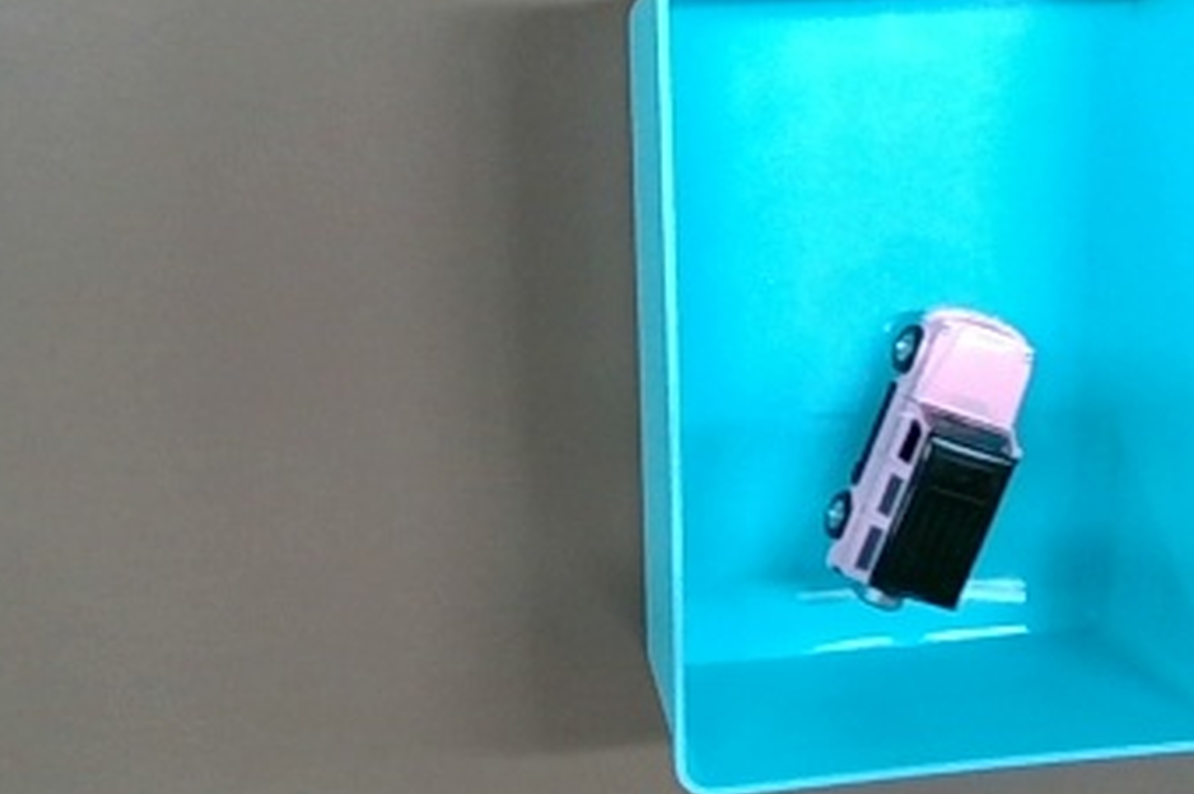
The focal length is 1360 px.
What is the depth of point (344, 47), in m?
0.557
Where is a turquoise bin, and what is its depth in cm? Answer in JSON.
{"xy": [1038, 127], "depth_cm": 58.9}
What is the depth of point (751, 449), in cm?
60.9
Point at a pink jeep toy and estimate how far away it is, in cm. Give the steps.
Position in the image: (912, 519)
Endpoints: (877, 601), (986, 321)
Size in the image = √((986 - 877)² + (601 - 321)²) = 300 px
True size ≈ 12.8 cm
Distance = focal length · true size / size in the image = 1360 · 12.8 / 300 = 58.0 cm
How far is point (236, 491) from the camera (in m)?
0.590
